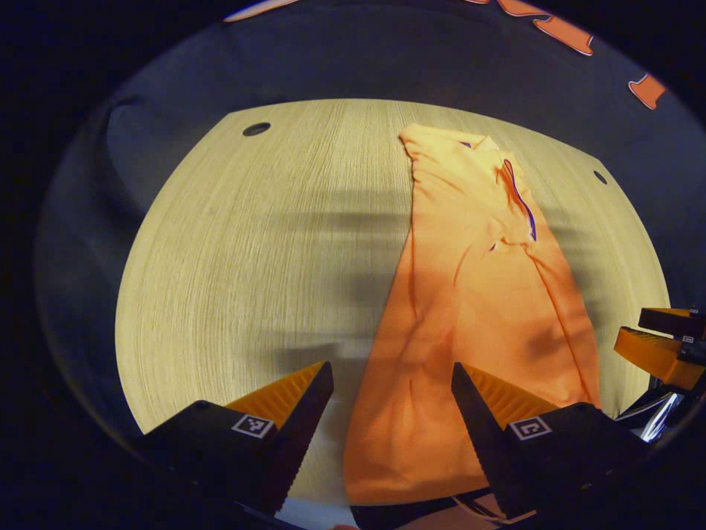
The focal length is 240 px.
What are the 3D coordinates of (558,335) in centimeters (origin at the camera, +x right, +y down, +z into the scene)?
(20.9, 8.4, 16.5)

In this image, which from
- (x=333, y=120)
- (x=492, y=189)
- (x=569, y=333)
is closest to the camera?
(x=569, y=333)

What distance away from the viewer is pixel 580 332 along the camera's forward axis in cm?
15.9

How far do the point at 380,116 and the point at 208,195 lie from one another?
33.2cm

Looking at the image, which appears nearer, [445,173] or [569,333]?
[569,333]

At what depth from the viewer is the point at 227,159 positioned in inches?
12.65

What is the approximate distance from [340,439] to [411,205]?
0.918 feet

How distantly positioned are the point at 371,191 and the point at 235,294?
0.648 feet

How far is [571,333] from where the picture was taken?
0.528ft

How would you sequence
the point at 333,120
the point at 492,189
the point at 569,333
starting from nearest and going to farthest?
the point at 569,333 → the point at 492,189 → the point at 333,120

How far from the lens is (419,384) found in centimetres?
16.3

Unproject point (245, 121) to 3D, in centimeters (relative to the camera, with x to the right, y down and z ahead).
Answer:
(-24.8, -34.4, 38.1)

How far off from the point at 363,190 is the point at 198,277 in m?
0.223

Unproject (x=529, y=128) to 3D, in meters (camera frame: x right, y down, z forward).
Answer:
(0.431, -0.417, 0.389)

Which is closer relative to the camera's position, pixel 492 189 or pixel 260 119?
pixel 492 189

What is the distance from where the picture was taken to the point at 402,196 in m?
0.265

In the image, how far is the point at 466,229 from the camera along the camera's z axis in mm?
232

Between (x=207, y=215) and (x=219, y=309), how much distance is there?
148 millimetres

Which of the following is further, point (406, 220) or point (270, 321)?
point (406, 220)

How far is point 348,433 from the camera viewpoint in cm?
14.8

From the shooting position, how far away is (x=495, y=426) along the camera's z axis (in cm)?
6.4

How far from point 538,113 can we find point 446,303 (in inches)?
23.99

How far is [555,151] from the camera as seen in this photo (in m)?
0.347
